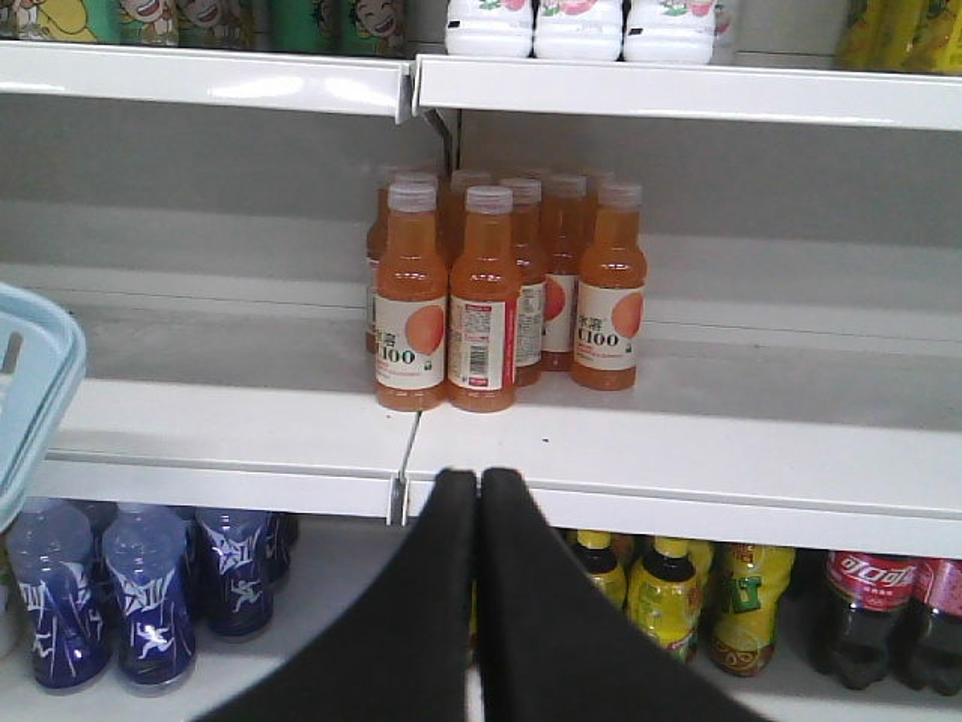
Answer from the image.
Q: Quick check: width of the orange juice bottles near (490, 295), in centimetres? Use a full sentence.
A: The breadth of the orange juice bottles near (490, 295) is about 5.8 cm.
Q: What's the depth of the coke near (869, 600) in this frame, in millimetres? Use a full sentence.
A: The coke near (869, 600) has a depth from the camera of 727 mm.
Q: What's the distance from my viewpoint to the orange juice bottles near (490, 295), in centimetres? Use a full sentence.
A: From where the picture was taken, the orange juice bottles near (490, 295) is about 63.2 cm away.
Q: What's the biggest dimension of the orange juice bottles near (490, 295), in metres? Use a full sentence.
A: The real-world length of the orange juice bottles near (490, 295) comes to approximately 0.198 m.
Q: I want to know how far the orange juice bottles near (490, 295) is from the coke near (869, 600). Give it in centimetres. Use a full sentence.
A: The estimated distance from the coke near (869, 600) to the orange juice bottles near (490, 295) is 48.0 cm.
